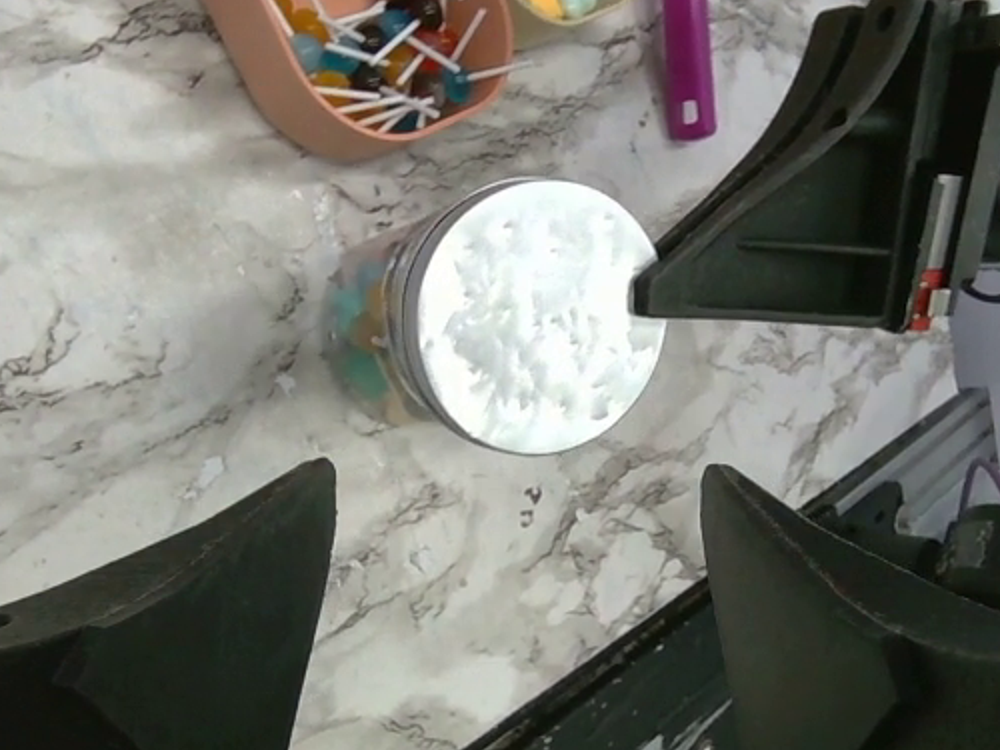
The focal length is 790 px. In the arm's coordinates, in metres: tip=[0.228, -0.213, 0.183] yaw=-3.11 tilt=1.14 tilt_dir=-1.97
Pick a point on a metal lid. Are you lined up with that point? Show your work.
Metal lid: pixel (535, 353)
Spot straight below the gripper: (205, 471)
Offset right in the image ≈ 0.055 m
Offset up in the image ≈ 0.035 m
Image right, in the arm's axes = (cos(yaw), sin(yaw)) = (cos(-3.11), sin(-3.11)) = (-1.000, -0.032)
Image up, in the arm's axes = (-sin(yaw), cos(yaw)) = (0.032, -1.000)
Move = offset right × image right + offset up × image up = 0.055 × (-1.000, -0.032) + 0.035 × (0.032, -1.000) = (-0.054, -0.037) m
Goal = tip + move = (0.228, -0.213) + (-0.054, -0.037) = (0.174, -0.250) m
Length of the move = √((-0.054)² + (-0.037)²) = 0.065 m
Lined up (within 0.02 m)? 0.065 ≥ 0.02, so no
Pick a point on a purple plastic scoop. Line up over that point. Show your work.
Purple plastic scoop: pixel (691, 123)
Spot straight below the gripper: (205, 471)
Offset right in the image ≈ 0.245 m
Offset up in the image ≈ 0.191 m
Image right, in the arm's axes = (cos(yaw), sin(yaw)) = (cos(-3.11), sin(-3.11)) = (-1.000, -0.032)
Image up, in the arm's axes = (-sin(yaw), cos(yaw)) = (0.032, -1.000)
Move = offset right × image right + offset up × image up = 0.245 × (-1.000, -0.032) + 0.191 × (0.032, -1.000) = (-0.239, -0.199) m
Goal = tip + move = (0.228, -0.213) + (-0.239, -0.199) = (-0.011, -0.412) m
Length of the move = √((-0.239)² + (-0.199)²) = 0.311 m
Lined up before moving (within 0.02 m)? 0.311 ≥ 0.02, so no
